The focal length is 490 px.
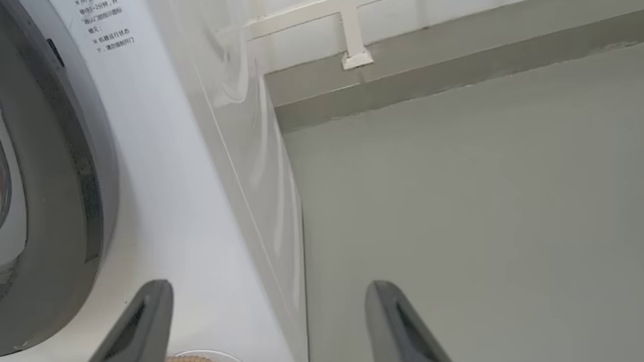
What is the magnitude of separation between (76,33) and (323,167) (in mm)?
739

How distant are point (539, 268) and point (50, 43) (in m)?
0.643

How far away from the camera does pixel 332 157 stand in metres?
1.057

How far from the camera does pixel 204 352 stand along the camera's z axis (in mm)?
527

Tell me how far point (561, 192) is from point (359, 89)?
20.35 inches

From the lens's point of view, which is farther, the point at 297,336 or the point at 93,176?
the point at 297,336

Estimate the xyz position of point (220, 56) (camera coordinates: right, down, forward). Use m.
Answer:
(-0.106, -0.130, 0.508)

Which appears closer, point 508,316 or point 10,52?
point 10,52

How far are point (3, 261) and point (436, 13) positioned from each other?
3.916 ft

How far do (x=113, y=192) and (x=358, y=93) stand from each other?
33.75 inches

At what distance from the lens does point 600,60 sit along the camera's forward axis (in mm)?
1122

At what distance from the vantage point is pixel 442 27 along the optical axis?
1.318 m

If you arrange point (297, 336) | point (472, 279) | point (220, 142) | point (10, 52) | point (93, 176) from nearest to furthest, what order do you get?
1. point (10, 52)
2. point (93, 176)
3. point (220, 142)
4. point (297, 336)
5. point (472, 279)

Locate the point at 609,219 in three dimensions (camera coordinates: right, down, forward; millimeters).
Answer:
(400, 56, 737)

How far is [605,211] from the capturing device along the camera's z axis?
0.752m

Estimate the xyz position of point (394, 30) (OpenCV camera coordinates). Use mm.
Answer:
(183, -391, 1338)

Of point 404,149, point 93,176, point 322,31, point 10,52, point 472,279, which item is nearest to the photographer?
point 10,52

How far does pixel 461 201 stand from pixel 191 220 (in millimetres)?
545

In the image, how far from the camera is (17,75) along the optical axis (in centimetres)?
30.3

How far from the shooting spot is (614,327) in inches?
23.29

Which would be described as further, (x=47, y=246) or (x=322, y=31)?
(x=322, y=31)

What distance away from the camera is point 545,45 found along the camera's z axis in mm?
1141

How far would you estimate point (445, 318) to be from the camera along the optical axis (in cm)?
65.4
